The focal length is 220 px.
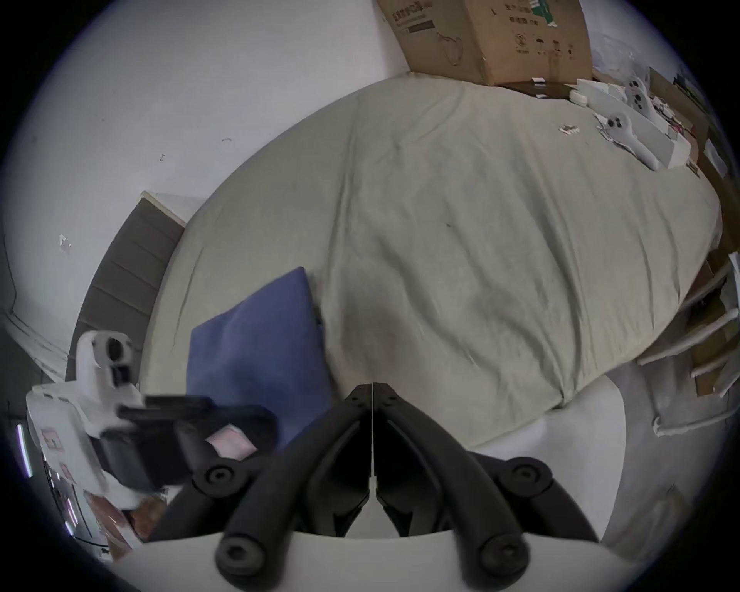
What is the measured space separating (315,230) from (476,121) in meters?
0.324

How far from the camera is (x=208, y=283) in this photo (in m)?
0.384

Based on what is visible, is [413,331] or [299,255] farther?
[299,255]

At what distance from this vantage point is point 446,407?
5.39 inches

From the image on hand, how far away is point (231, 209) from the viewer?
1.721 feet

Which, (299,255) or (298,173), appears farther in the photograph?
(298,173)

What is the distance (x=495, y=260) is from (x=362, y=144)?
33.9 cm

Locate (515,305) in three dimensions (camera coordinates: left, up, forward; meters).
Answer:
(-0.112, -0.007, 0.145)

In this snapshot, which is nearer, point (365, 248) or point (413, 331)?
point (413, 331)

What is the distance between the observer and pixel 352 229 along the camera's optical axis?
25.1cm

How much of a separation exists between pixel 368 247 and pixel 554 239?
0.185 metres

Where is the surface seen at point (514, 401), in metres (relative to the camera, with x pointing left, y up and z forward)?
(-0.099, -0.072, 0.118)

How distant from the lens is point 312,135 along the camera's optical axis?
521 mm

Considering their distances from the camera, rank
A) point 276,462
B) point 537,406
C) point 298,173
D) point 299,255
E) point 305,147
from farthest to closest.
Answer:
1. point 305,147
2. point 298,173
3. point 299,255
4. point 537,406
5. point 276,462

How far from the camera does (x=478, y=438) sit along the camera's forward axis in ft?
0.386

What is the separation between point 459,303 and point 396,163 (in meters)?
0.229

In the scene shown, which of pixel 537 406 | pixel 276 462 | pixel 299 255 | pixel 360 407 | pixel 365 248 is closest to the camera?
pixel 276 462

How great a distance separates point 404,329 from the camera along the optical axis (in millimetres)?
175

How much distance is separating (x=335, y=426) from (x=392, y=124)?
48.4 centimetres

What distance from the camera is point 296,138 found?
1.931ft

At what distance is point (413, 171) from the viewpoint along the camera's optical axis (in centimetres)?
25.6

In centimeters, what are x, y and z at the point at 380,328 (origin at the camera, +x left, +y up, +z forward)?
(-0.9, -2.7, 18.4)

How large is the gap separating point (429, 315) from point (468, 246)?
7.3 centimetres
